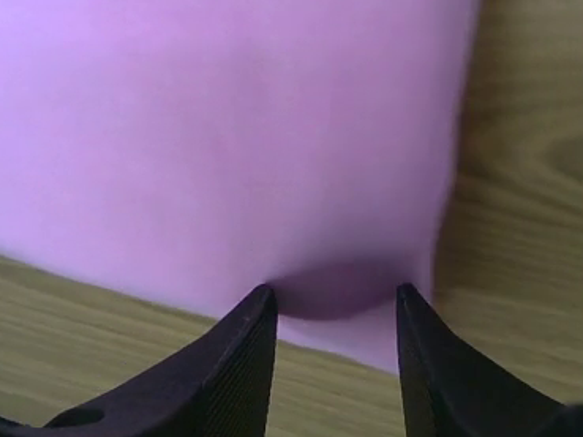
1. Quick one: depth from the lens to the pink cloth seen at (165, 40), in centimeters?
13.9
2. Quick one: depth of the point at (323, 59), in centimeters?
12.6
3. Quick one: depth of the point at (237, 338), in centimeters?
10.9
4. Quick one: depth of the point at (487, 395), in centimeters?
7.9
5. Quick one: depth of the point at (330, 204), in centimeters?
14.0
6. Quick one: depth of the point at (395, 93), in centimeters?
12.3
